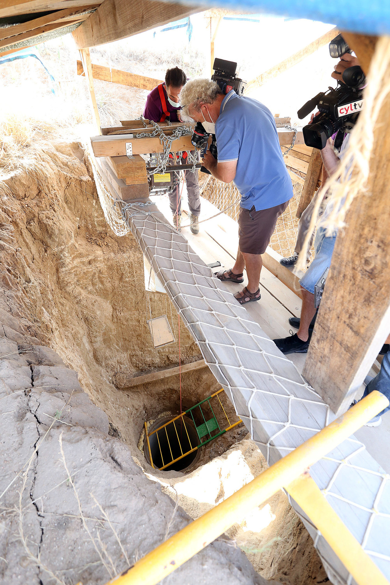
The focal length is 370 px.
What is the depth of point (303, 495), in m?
1.321
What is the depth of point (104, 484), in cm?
161.5
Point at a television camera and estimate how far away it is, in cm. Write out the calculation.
Location: (334, 103)
Edges: (319, 149), (351, 51)
Apparent size = sqrt((351 - 319)**2 + (149 - 51)**2) = 103 px
Physical size ~ 56.1 cm
Distance = focal length * physical size / apparent size = 370 * 56.1 / 103 = 201.5 cm
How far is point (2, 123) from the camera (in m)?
4.145
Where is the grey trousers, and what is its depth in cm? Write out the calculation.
Location: (305, 226)
Edges: (297, 255), (318, 189)
Apparent size = sqrt((318 - 297)**2 + (255 - 189)**2) = 69 px
Physical size ~ 51.5 cm
Distance = focal length * physical size / apparent size = 370 * 51.5 / 69 = 276.2 cm
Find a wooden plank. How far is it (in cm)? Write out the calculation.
Location: (155, 144)
Edges: (92, 147), (301, 135)
Apparent size = sqrt((301 - 92)**2 + (147 - 135)**2) = 209 px
Physical size ~ 148.2 cm
Distance = focal length * physical size / apparent size = 370 * 148.2 / 209 = 262.4 cm
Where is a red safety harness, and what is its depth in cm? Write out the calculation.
Location: (163, 103)
Edges: (160, 83), (164, 121)
Apparent size = sqrt((164 - 160)**2 + (121 - 83)**2) = 38 px
Physical size ~ 36.8 cm
Distance = focal length * physical size / apparent size = 370 * 36.8 / 38 = 358.3 cm
